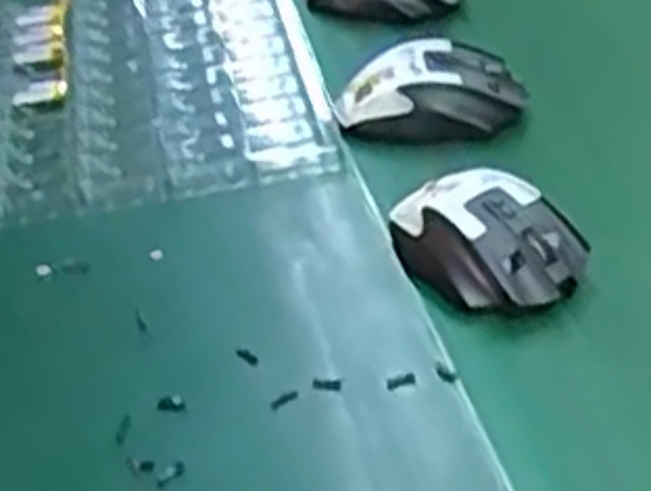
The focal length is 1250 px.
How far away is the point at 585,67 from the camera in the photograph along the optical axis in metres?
0.90

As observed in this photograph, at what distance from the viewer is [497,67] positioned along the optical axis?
0.77m

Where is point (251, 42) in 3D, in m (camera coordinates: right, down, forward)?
(-0.049, -0.136, 0.847)

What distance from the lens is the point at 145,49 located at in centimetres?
85.0

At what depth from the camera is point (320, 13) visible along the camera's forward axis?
921 millimetres

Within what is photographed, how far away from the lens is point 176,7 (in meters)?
0.90

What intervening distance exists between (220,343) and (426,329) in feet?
0.33

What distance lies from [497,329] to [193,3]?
0.40 meters

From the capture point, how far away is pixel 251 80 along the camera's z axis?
2.657 ft

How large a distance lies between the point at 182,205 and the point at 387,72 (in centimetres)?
15.7

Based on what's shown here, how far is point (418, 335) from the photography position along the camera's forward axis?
0.60 meters

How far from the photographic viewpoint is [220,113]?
784 mm

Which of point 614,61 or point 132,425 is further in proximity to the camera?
point 614,61

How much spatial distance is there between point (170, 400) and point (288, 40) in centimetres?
31.2

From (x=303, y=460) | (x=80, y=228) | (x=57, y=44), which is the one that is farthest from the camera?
(x=57, y=44)

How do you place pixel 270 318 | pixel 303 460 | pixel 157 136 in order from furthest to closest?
1. pixel 157 136
2. pixel 270 318
3. pixel 303 460

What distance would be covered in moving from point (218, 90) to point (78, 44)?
11.9cm

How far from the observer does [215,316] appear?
62.9 cm

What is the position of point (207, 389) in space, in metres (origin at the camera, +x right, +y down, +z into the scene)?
(-0.054, 0.066, 0.590)

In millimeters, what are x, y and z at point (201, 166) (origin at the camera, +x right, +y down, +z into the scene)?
(-72, -47, 746)

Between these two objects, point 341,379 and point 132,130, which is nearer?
point 341,379

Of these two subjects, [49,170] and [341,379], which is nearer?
[341,379]
